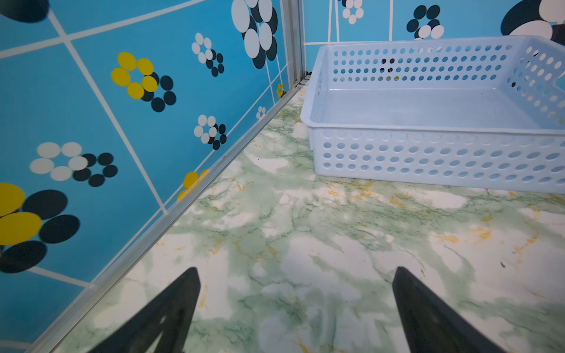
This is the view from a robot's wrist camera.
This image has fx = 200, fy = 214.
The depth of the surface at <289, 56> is 19.3 in.
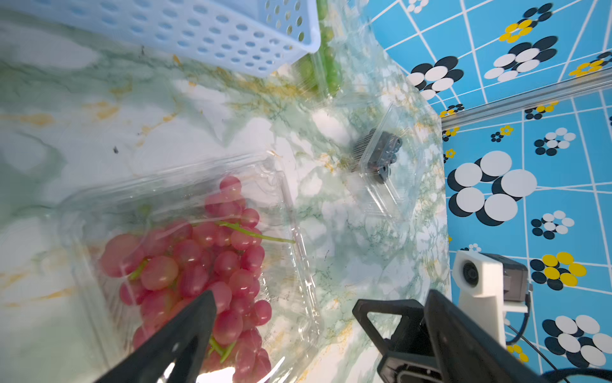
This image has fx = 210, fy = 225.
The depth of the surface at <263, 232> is 9.3 in.
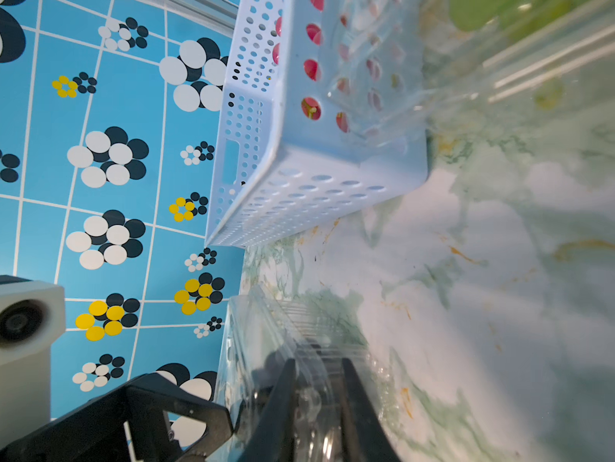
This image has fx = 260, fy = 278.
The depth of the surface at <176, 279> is 21.6 in.
